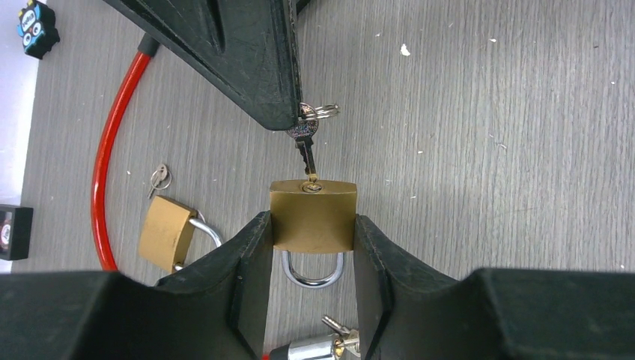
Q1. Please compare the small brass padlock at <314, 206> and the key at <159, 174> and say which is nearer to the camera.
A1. The small brass padlock

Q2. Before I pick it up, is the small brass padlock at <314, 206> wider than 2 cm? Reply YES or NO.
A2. YES

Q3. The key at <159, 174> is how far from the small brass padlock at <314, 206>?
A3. 272 mm

